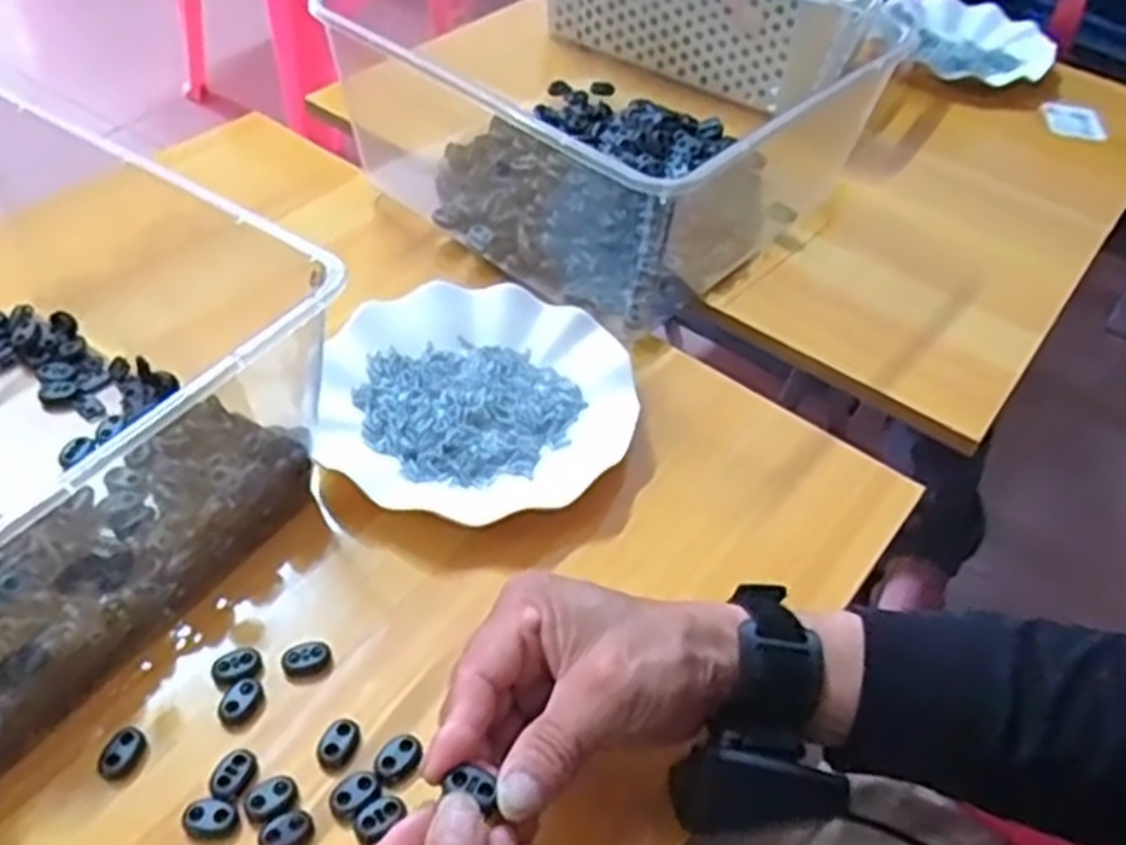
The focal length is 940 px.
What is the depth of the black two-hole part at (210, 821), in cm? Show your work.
Opposite edges: (181, 818), (239, 818)
Physical size ≈ 2.3 cm
Apparent size = 239 - 181 = 58 px
Distance from the camera = focal length * physical size / apparent size = 940 * 2.3 / 58 = 37.3 cm
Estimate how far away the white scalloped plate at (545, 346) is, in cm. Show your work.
Opposite edges: (318, 402), (640, 404)
Physical size ≈ 18.9 cm
Apparent size = sqrt((640 - 318)^2 + (404 - 402)^2) = 322 px
Distance from the camera = focal length * physical size / apparent size = 940 * 18.9 / 322 = 55.2 cm
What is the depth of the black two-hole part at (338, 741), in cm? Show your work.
Opposite edges: (353, 720), (323, 768)
Physical size ≈ 2.4 cm
Apparent size = sqrt((353 - 323)^2 + (768 - 720)^2) = 57 px
Distance from the camera = focal length * physical size / apparent size = 940 * 2.4 / 57 = 39.6 cm
